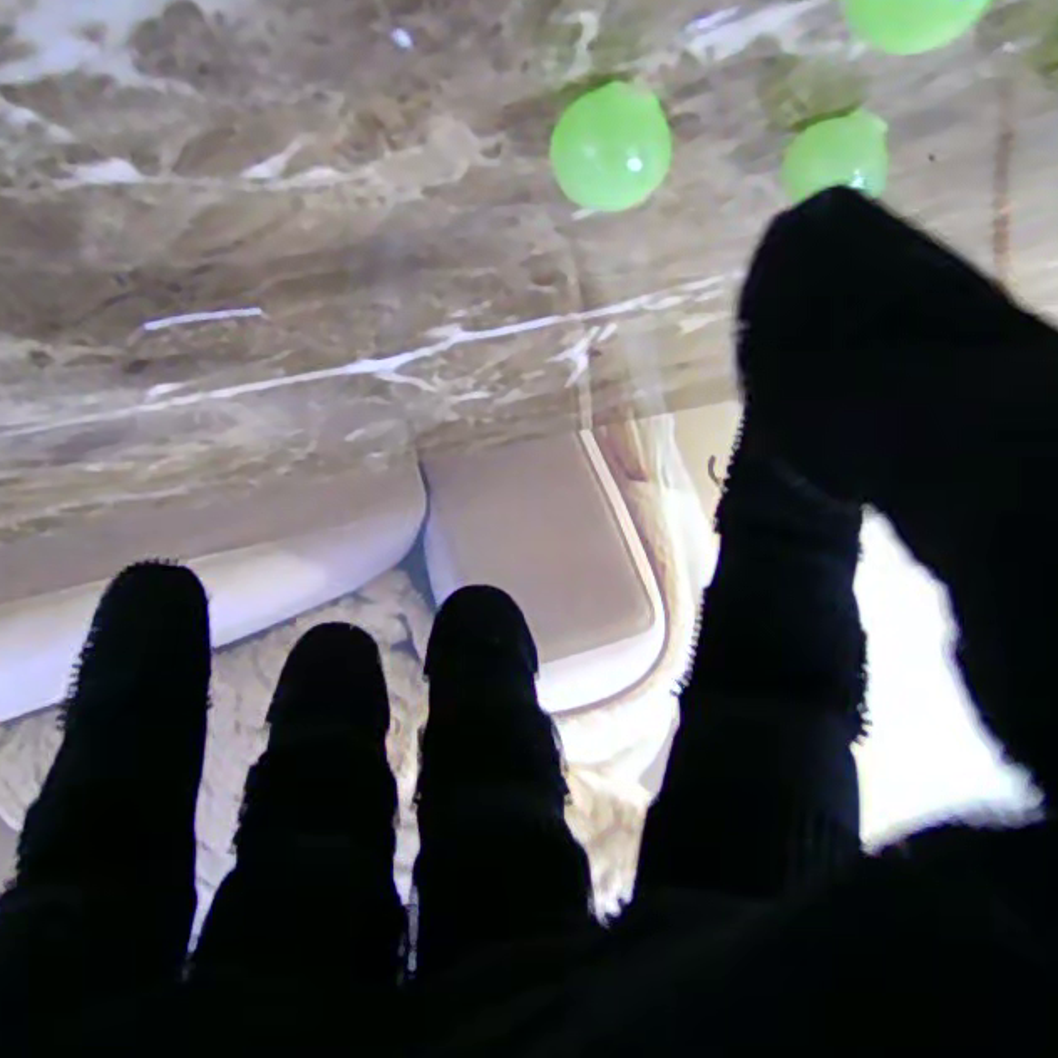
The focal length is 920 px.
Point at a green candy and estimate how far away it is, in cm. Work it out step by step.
Location: (610, 149)
Opposite edges: (552, 167), (668, 129)
Size in pixels = √((668 - 552)² + (167 - 129)²) = 122 px
Physical size ≈ 2.0 cm
Distance = focal length × physical size / size in pixels = 920 × 2.0 / 122 = 15.1 cm
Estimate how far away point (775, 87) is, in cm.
16.5
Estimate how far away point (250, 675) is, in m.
0.387
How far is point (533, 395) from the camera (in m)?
0.344
